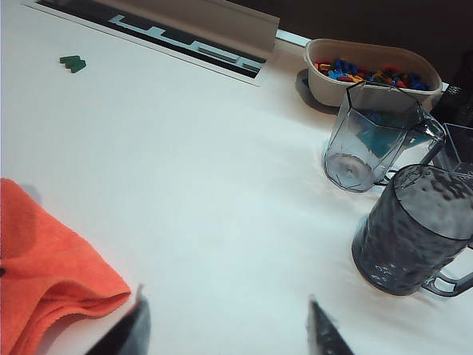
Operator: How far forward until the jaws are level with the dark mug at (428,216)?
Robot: 20.9 cm.
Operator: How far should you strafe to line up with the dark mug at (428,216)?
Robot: 16.3 cm right.
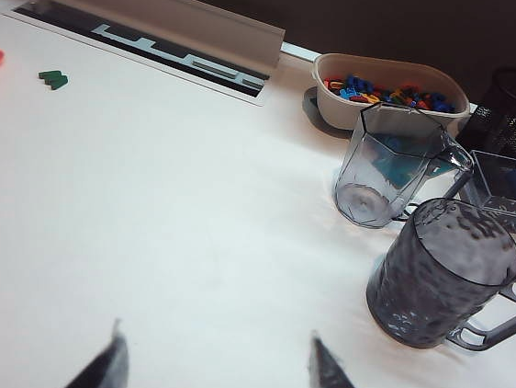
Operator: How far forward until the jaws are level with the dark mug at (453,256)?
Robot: 20.2 cm.
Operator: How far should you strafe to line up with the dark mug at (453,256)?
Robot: 16.8 cm right.
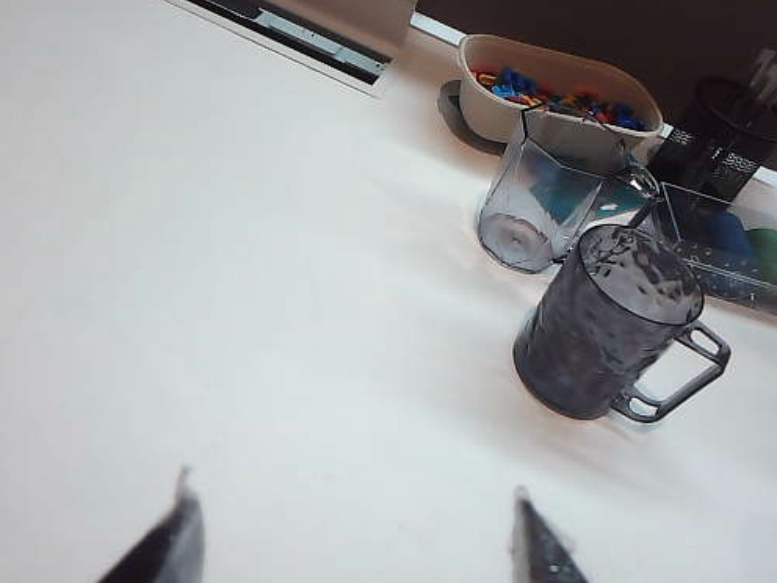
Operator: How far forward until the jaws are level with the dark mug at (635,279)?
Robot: 30.4 cm.
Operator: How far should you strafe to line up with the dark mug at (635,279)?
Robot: 13.7 cm right.
